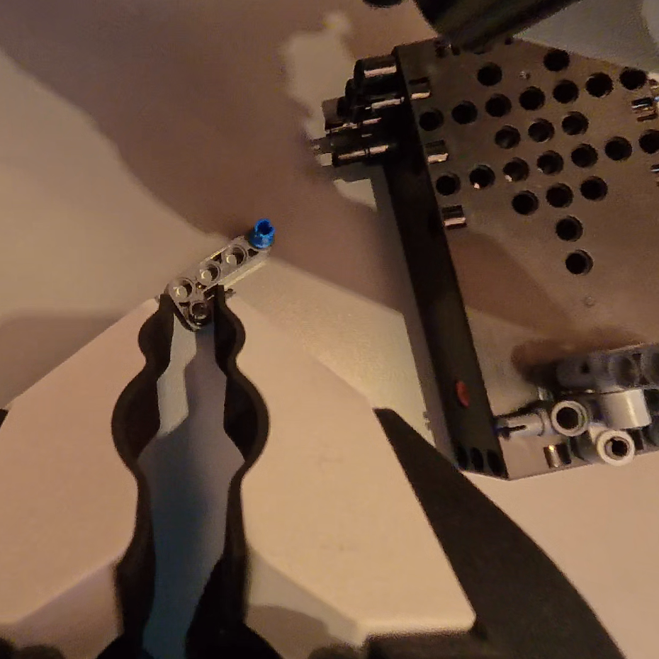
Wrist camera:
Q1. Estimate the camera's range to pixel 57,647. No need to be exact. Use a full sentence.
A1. The depth of pixel 57,647 is 6 centimetres.

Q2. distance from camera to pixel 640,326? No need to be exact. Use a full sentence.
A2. From the lens, pixel 640,326 is about 15 centimetres away.

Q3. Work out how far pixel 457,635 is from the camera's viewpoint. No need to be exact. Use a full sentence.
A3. The distance between the lens and pixel 457,635 is 7 centimetres.

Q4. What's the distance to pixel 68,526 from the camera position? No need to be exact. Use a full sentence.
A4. In camera coordinates, pixel 68,526 has a depth of 7 centimetres.

